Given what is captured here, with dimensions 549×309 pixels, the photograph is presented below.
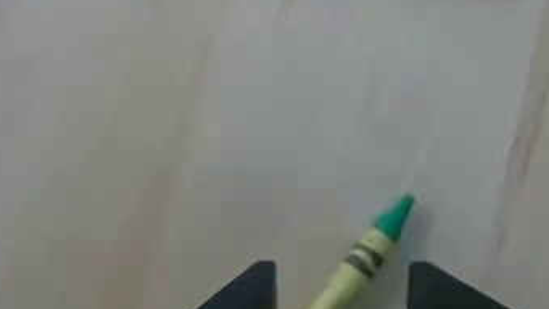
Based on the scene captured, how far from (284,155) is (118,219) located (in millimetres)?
47

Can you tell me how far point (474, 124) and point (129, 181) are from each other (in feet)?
0.312

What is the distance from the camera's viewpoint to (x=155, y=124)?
0.141m

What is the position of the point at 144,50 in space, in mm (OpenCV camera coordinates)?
(-35, -27, 144)

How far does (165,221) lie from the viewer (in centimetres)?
13.8

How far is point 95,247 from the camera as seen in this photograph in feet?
0.450

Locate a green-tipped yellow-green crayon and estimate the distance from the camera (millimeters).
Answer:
(346,284), 136 millimeters

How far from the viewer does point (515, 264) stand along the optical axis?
0.456 ft

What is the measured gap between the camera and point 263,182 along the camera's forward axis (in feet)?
0.460

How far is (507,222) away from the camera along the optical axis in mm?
140

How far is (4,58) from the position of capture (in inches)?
5.62

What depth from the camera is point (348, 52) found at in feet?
0.476

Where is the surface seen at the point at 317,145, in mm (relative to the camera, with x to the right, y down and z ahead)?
(12, -2, 142)

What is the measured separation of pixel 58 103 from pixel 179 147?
0.034 m

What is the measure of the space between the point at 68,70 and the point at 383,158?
0.287 ft
